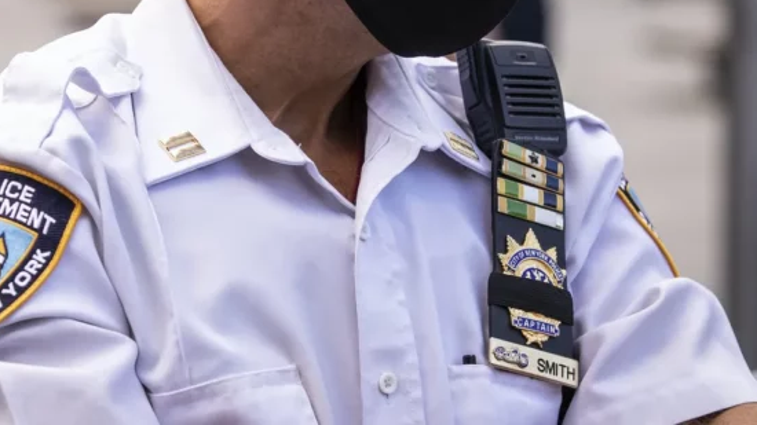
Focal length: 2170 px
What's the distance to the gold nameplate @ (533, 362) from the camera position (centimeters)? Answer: 119.2 cm.
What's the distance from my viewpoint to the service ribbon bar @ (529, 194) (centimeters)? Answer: 122.1 cm.
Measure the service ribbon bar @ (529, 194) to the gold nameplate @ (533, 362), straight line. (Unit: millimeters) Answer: 96 mm.
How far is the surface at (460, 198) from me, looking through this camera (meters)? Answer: 1.220 m.
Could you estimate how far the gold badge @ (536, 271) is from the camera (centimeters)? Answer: 120.9 cm.
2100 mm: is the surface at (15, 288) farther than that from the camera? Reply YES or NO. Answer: NO.
